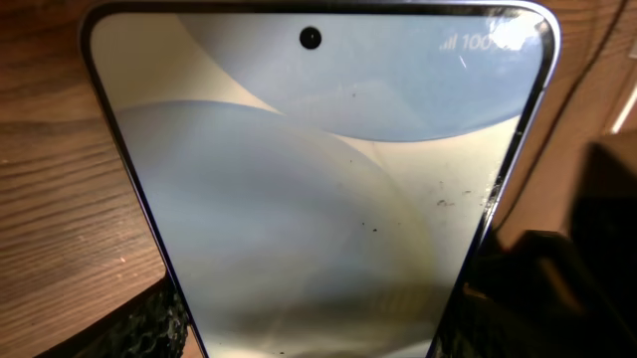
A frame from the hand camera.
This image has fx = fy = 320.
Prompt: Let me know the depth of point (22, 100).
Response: Point (22, 100) sits about 0.110 meters away.

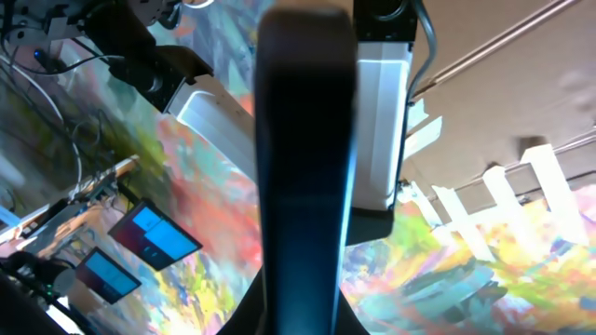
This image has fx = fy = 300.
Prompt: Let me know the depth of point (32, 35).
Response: Point (32, 35) sits about 0.325 meters away.

